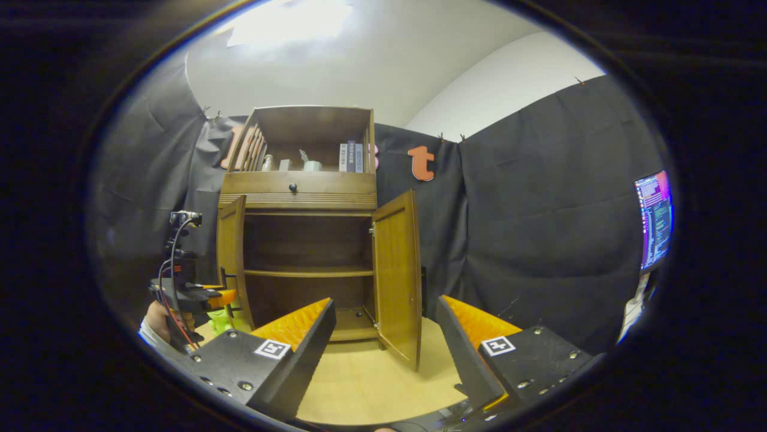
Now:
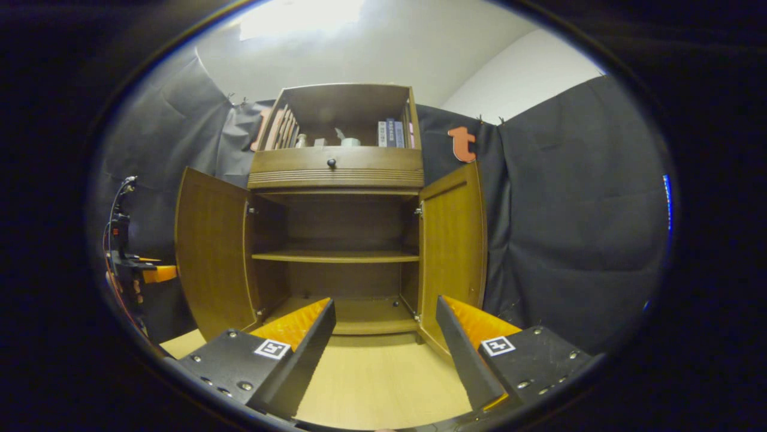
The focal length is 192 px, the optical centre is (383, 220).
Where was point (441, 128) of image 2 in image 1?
[402, 148]
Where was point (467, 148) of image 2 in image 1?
[425, 167]
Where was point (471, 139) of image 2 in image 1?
[430, 158]
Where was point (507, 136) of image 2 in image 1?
[466, 153]
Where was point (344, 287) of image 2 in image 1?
[310, 300]
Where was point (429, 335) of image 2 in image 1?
[389, 341]
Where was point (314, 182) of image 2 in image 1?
[277, 204]
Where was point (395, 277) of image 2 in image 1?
[357, 290]
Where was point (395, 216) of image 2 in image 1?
[355, 234]
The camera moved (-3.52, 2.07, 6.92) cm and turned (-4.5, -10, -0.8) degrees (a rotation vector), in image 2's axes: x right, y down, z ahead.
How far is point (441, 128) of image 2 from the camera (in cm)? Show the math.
Same point in image 1: (402, 148)
Lens distortion: too large to triangulate
Depth ≈ 109.0 cm
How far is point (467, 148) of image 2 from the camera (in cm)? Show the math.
Same point in image 1: (425, 167)
Lens distortion: too large to triangulate
Depth ≈ 108.3 cm
